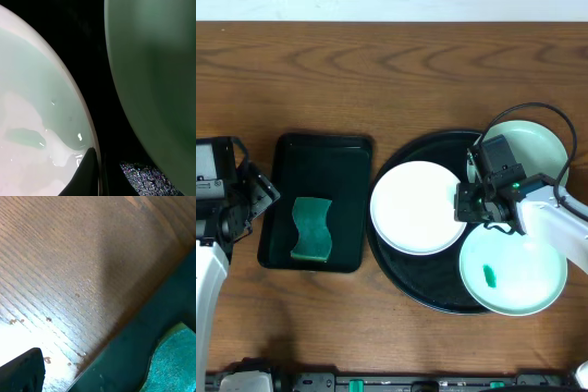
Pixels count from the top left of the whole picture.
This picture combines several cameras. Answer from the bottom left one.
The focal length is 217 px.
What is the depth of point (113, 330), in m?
0.235
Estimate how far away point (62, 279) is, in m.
0.228
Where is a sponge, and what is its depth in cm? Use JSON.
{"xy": [175, 363], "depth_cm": 21.4}
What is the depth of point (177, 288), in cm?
24.7
